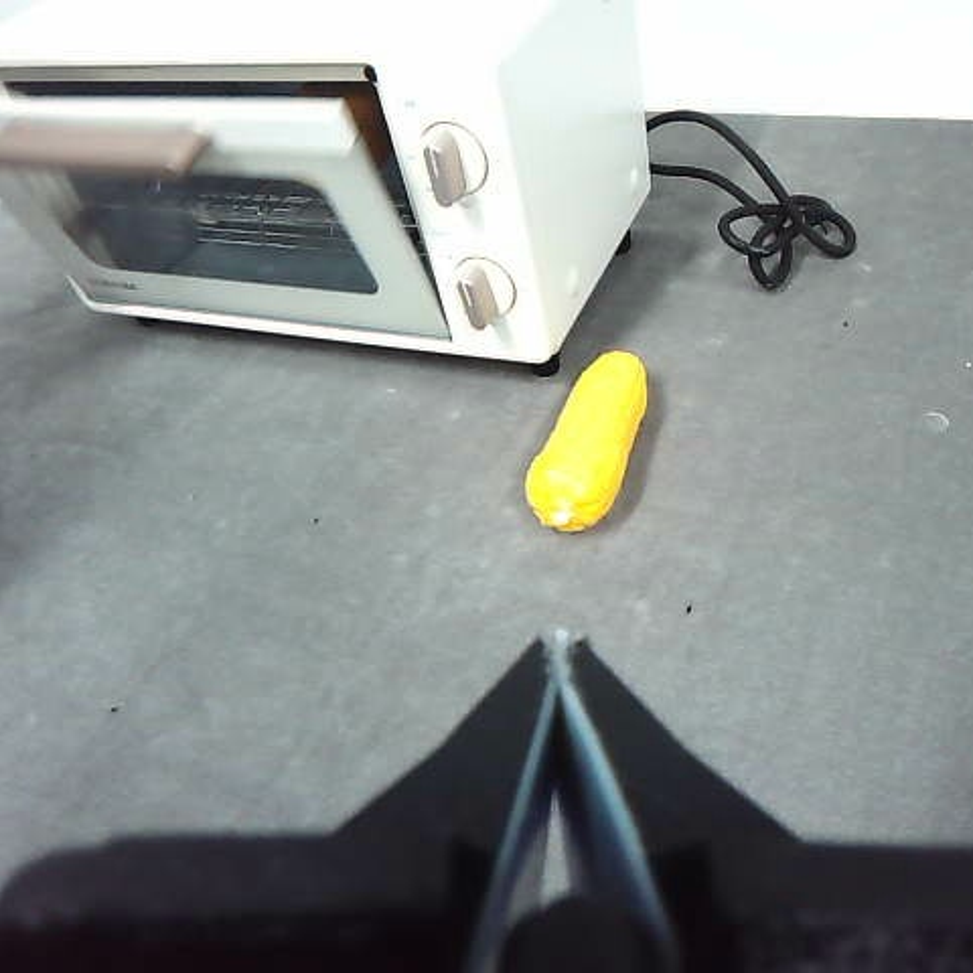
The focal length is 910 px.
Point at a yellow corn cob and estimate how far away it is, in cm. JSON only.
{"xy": [590, 438], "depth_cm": 46.6}
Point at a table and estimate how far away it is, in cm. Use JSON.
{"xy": [955, 611], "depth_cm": 40.6}
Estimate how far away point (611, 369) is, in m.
0.51
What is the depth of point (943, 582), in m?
0.42
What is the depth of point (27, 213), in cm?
59.6
